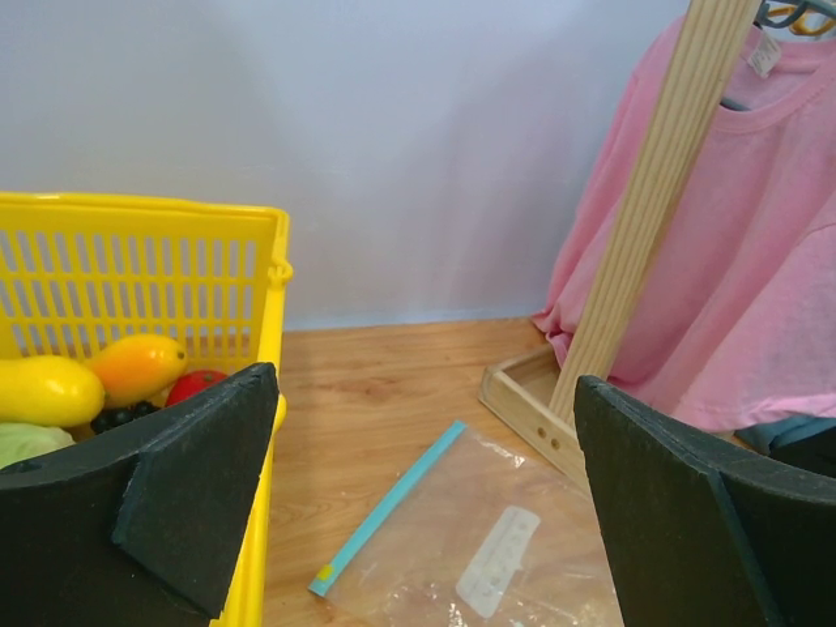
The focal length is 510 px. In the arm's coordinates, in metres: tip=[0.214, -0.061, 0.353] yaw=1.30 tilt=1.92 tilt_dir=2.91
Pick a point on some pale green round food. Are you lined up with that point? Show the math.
Pale green round food: pixel (24, 440)
Going straight down, the gripper lands: below the image
Offset right in the image ≈ -0.309 m
Offset up in the image ≈ 0.190 m
Image right, in the arm's axes = (cos(yaw), sin(yaw)) = (cos(1.30), sin(1.30)) = (0.267, 0.964)
Image up, in the arm's axes = (-sin(yaw), cos(yaw)) = (-0.964, 0.267)
Move = offset right × image right + offset up × image up = -0.309 × (0.267, 0.964) + 0.190 × (-0.964, 0.267) = (-0.266, -0.247) m
Target = tip + move = (0.214, -0.061) + (-0.266, -0.247) = (-0.052, -0.308) m
Distance to move = √((-0.266)² + (-0.247)²) = 0.363 m
Lined up (within 0.02 m)? 0.363 ≥ 0.02, so no
